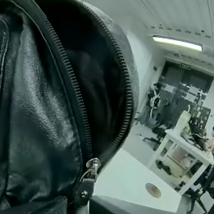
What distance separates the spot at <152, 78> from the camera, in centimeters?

469.8 cm

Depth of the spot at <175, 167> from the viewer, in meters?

2.029 m

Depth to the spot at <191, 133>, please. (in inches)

54.3 in

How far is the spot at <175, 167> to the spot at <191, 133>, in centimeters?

103.4 cm

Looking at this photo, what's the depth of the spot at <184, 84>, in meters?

4.388 m

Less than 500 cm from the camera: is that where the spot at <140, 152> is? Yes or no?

Yes

